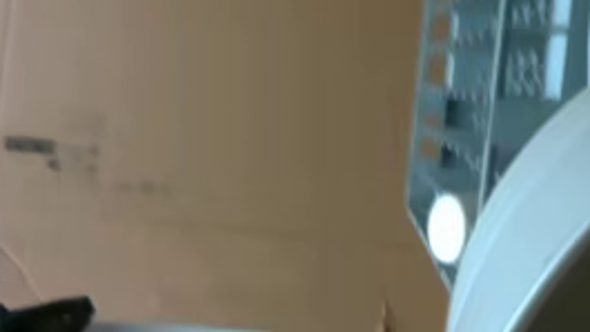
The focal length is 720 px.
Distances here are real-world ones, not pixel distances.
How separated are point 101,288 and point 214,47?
375 mm

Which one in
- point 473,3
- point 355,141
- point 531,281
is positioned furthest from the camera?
point 355,141

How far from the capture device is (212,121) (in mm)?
1065

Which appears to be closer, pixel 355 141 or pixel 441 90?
pixel 441 90

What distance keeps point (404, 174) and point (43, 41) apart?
0.533 m

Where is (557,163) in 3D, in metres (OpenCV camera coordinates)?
(0.032, 0.000, 0.085)

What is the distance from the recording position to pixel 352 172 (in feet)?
3.472

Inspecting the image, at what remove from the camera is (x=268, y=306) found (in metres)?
1.080

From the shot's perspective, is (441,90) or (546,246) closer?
(546,246)

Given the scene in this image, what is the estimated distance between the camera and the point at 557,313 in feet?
0.405

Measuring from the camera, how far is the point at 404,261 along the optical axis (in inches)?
41.90

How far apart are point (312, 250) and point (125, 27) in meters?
0.407

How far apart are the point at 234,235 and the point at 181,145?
147 mm

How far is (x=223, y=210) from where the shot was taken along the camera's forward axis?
1.073 metres

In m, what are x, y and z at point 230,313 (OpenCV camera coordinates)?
(-0.086, 0.210, 1.083)

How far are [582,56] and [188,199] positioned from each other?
2.292ft

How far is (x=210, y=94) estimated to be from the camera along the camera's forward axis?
1063 millimetres

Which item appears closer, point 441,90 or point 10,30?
point 441,90

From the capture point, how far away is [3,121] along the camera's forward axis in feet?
3.573

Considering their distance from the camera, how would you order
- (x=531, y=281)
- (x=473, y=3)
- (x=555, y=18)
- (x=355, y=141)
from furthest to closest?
(x=355, y=141)
(x=473, y=3)
(x=555, y=18)
(x=531, y=281)

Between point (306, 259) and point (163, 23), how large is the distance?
389mm

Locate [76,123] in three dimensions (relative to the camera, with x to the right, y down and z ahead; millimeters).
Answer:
(-294, -60, 1081)

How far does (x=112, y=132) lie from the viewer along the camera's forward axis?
1.077 meters
